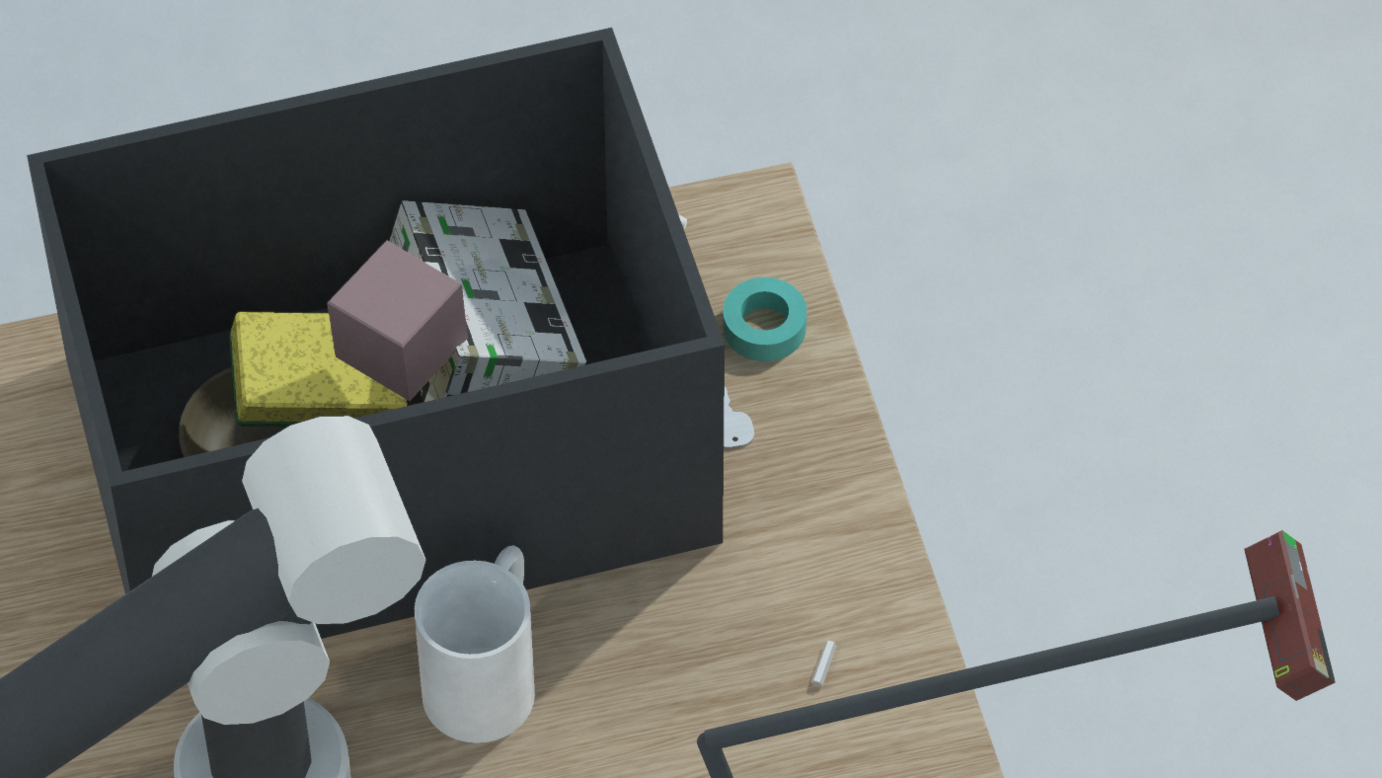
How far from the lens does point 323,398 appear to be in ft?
9.47

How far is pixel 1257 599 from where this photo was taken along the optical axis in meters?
2.48

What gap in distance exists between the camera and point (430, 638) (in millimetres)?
2850

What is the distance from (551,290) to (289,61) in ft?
4.19

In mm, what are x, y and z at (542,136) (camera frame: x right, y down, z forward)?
(-97, -164, 2962)

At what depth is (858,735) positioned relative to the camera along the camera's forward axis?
9.380 feet

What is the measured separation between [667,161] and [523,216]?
1107mm

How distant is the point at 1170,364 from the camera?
3.96 metres

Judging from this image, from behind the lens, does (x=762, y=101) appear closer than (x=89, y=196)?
No

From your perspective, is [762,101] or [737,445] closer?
[737,445]

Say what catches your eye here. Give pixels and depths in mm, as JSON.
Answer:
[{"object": "key", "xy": [736, 427], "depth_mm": 2990}]

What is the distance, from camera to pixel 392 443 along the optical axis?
2.75 metres

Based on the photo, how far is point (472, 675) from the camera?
2790mm

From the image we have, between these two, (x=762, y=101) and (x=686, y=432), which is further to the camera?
(x=762, y=101)

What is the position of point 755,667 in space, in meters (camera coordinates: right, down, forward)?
(0.041, 0.177, 2.887)

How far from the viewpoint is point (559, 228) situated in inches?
119.97

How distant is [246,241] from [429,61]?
1.21m

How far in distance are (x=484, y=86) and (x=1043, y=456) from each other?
3.682 ft
